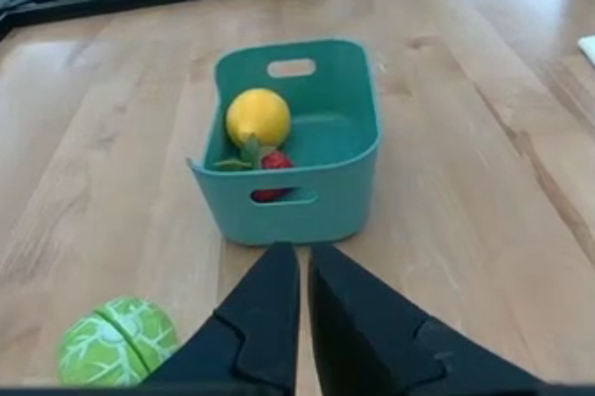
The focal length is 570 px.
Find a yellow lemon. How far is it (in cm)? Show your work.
Position in the image: (258, 117)
Opposite edges: (226, 117), (290, 117)
Size in the image = 290 - 226 = 64 px
Physical size ~ 4.3 cm
Distance from the camera = focal length * physical size / size in the image = 570 * 4.3 / 64 = 38.3 cm
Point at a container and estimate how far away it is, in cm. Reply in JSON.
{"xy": [316, 71], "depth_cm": 40.5}
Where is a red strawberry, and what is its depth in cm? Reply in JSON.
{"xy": [271, 195], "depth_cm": 30.0}
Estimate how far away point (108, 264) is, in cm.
33.6
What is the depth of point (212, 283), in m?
0.309
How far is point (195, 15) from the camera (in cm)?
67.1
